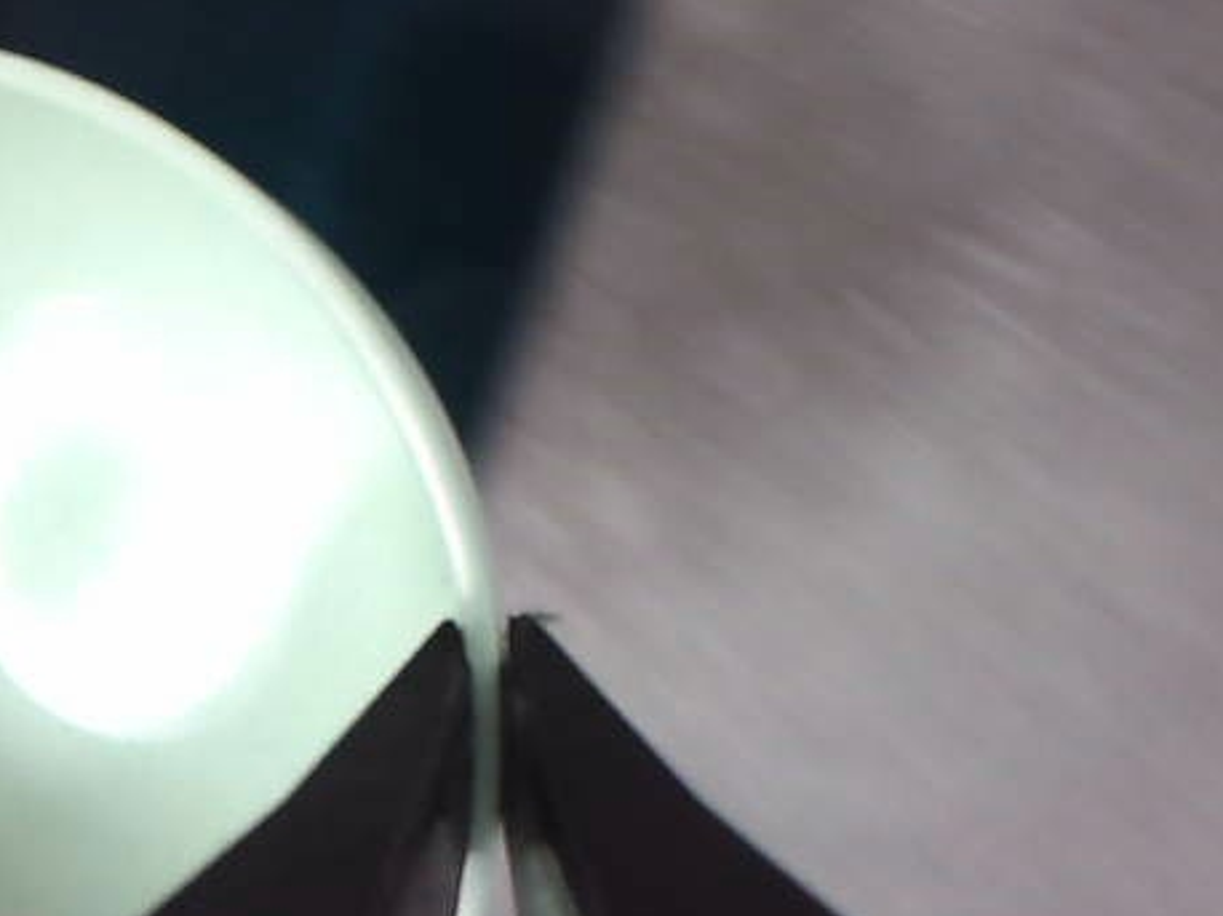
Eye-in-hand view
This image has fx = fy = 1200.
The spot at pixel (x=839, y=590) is 0.0cm above the table.
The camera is 27.8cm above the table.
